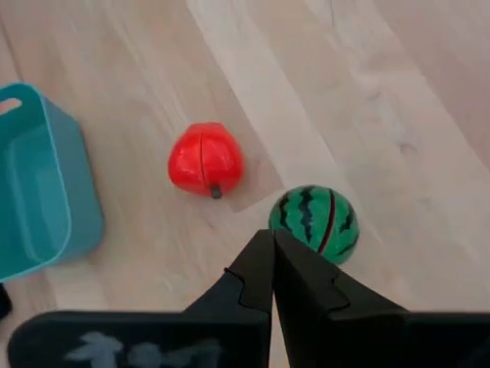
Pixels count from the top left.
**Question:** Viewed upside down, would the dark green striped ball look higher in the photo than the red fruit at [204, 161]?
(A) yes (B) no
**Answer:** A

**Question:** Turn the image a quarter turn counterclockwise. Which of the red fruit at [204, 161] or the dark green striped ball would then be further left?
(A) the red fruit (B) the dark green striped ball
**Answer:** A

**Question:** Someone behind the camera is looking at the dark green striped ball. Which way should they turn their head to see the red fruit at [204, 161], right or left?
(A) right (B) left
**Answer:** B

**Question:** Between the red fruit at [204, 161] and the dark green striped ball, which has the smaller pixel column number, counting from the image's left edge: the red fruit at [204, 161] or the dark green striped ball?
(A) the dark green striped ball (B) the red fruit
**Answer:** B

